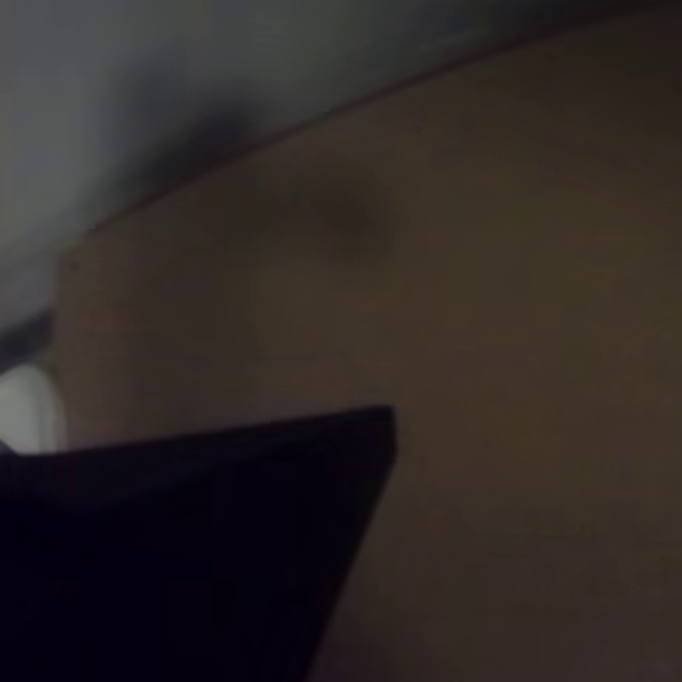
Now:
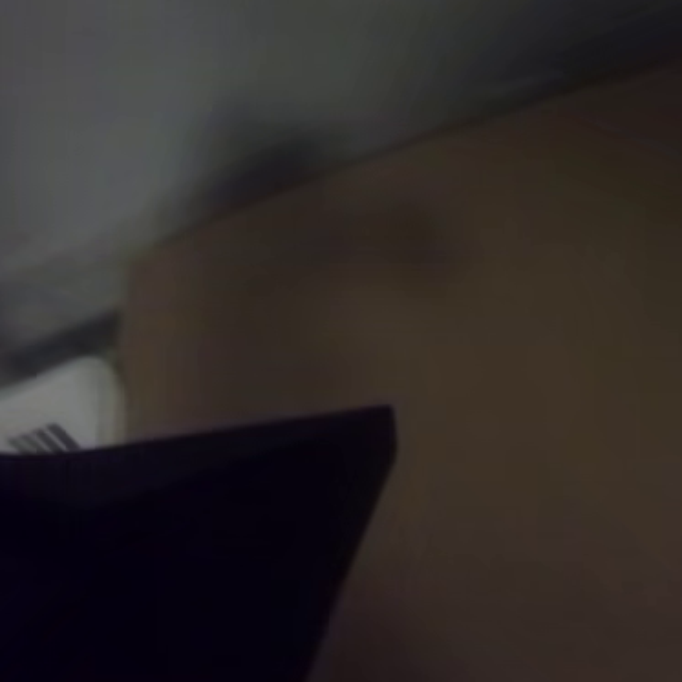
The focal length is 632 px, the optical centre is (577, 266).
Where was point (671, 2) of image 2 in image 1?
out of view
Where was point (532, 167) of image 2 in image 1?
[473, 131]
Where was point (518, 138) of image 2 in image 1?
[456, 100]
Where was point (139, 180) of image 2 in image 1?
[65, 169]
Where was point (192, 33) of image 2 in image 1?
[111, 11]
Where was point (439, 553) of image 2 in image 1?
[409, 552]
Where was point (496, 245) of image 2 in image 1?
[440, 217]
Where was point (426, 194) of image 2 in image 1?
[363, 166]
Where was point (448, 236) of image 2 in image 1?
[389, 210]
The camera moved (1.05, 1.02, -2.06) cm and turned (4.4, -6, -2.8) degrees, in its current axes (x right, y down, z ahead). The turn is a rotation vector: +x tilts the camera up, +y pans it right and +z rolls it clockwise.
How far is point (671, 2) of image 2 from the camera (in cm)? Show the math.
Same point in image 1: out of view, so can't triangulate
Depth by eye: about 64.7 cm
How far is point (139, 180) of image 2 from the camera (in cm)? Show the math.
Same point in image 1: (65, 169)
Lens distortion: too large to triangulate
Depth by eye: about 54.9 cm
